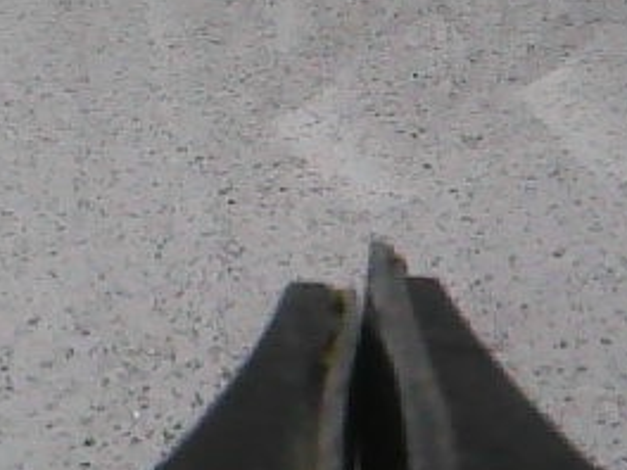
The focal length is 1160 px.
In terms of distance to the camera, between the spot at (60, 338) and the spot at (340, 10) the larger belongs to the spot at (340, 10).
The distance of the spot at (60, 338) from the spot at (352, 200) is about 100 mm.
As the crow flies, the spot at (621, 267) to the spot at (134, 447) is 142 mm.
